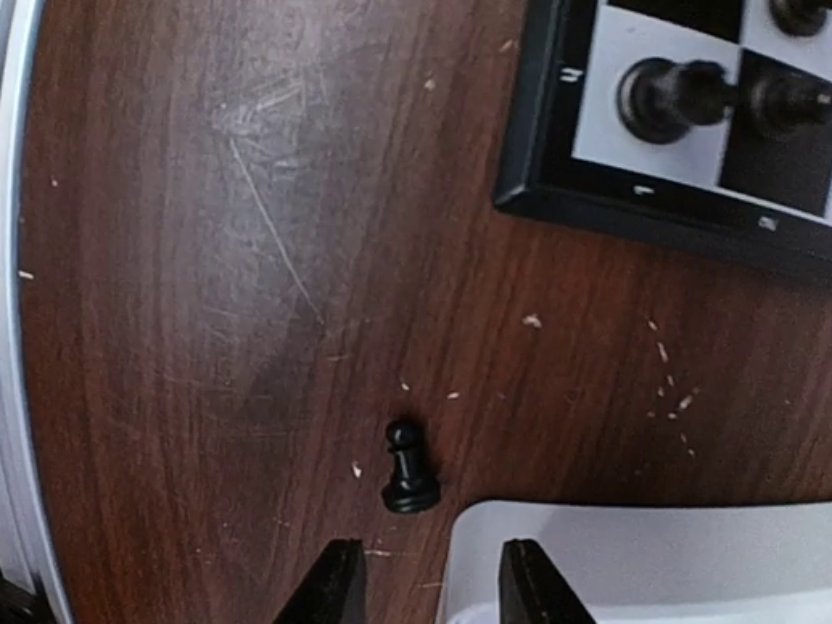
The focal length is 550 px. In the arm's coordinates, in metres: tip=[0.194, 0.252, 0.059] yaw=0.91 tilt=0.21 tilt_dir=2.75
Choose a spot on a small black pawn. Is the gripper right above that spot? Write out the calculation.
Small black pawn: pixel (412, 489)
Where the gripper would land: (442, 441)
Offset right in the picture ~ -0.008 m
Offset up in the picture ~ -0.013 m
Picture right, in the arm's axes = (cos(yaw), sin(yaw)) = (cos(0.91), sin(0.91)) = (0.614, 0.790)
Picture up, in the arm's axes = (-sin(yaw), cos(yaw)) = (-0.790, 0.614)
Move = offset right * picture right + offset up * picture up = -0.008 * (0.614, 0.790) + (-0.013) * (-0.790, 0.614) = (0.005, -0.014) m
Goal = tip + move = (0.194, 0.252) + (0.005, -0.014) = (0.199, 0.238) m
Distance to move = sqrt(0.005**2 + (-0.014)**2) = 0.015 m
Lined up (within 0.02 m)? 0.015 < 0.02, so yes
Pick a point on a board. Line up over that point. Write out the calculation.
Board: pixel (824, 203)
Where the gripper would land: (442, 441)
Offset right in the picture ~ 0.091 m
Offset up in the picture ~ 0.066 m
Picture right, in the arm's axes = (cos(yaw), sin(yaw)) = (cos(0.91), sin(0.91)) = (0.614, 0.790)
Picture up, in the arm's axes = (-sin(yaw), cos(yaw)) = (-0.790, 0.614)
Move = offset right * picture right + offset up * picture up = 0.091 * (0.614, 0.790) + 0.066 * (-0.790, 0.614) = (0.004, 0.112) m
Goal = tip + move = (0.194, 0.252) + (0.004, 0.112) = (0.198, 0.364) m
Distance to move = sqrt(0.004**2 + 0.112**2) = 0.112 m
Already lined up (within 0.02 m)? 0.112 >= 0.02, so no
